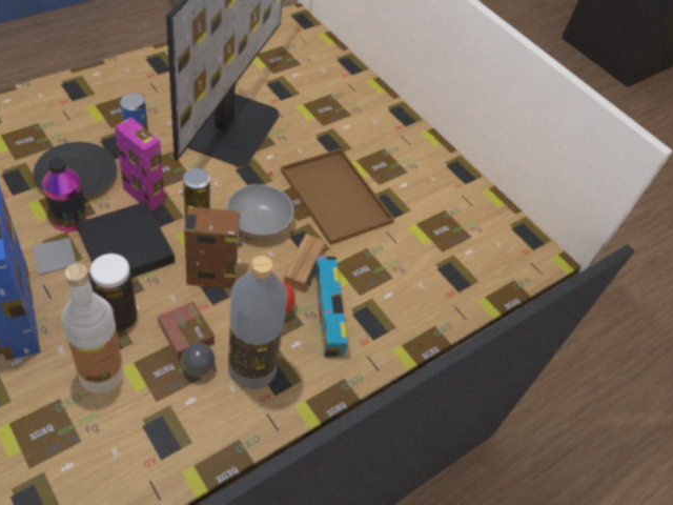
[INFO] pixel (244, 367) observed depth: 1.18 m
[INFO] Euclidean pixel (58, 193)–pixel (161, 186): 0.21 m
[INFO] sensor-to-plate at pixel (84, 162) distance: 1.50 m
[INFO] depth reading for pixel (367, 196): 1.56 m
[INFO] deeper object, pixel (58, 193) vs pixel (159, 56): pixel (159, 56)
[INFO] estimated depth of pixel (491, 496): 2.00 m
[INFO] spatial distance pixel (159, 56) to the plate at pixel (84, 162): 0.42 m
[INFO] pixel (161, 186) depth estimate: 1.43 m
